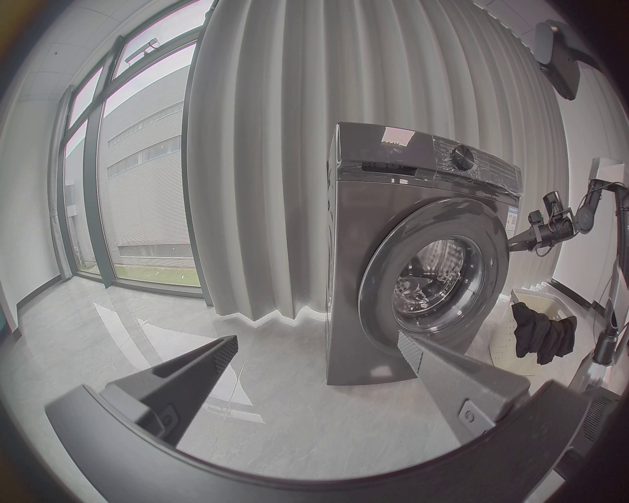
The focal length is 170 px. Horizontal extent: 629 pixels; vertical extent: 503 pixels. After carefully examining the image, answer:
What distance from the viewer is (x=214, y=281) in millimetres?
857

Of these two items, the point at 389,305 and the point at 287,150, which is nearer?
the point at 389,305

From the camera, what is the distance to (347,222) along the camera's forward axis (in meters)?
0.353

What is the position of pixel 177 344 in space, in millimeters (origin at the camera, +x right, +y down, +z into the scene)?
(-730, 499, 683)

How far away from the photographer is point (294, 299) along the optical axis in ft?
2.948

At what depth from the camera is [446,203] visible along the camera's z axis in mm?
295

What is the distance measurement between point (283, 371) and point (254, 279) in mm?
462

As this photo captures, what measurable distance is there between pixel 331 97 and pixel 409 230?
2.276 ft

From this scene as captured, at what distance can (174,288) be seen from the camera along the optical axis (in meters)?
1.139

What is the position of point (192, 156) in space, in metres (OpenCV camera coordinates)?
(-0.577, -0.451, 0.631)

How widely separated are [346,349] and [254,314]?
0.610 meters

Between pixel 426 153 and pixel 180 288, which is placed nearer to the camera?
pixel 426 153

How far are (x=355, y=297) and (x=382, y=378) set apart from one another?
1.361 feet

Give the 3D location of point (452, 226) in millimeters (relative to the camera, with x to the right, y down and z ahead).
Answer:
(309, -56, 315)

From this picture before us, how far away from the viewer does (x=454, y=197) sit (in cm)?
31.4

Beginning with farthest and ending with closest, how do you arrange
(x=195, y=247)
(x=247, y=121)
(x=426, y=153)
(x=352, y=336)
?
1. (x=195, y=247)
2. (x=247, y=121)
3. (x=352, y=336)
4. (x=426, y=153)

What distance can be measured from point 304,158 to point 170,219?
109.3 centimetres

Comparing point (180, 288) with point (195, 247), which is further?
point (180, 288)

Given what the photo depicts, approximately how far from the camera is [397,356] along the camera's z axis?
0.454 meters

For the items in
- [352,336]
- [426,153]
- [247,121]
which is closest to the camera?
[426,153]

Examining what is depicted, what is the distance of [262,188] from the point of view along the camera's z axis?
749 millimetres

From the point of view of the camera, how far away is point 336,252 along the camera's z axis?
1.242ft

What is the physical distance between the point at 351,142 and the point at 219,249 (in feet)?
2.636
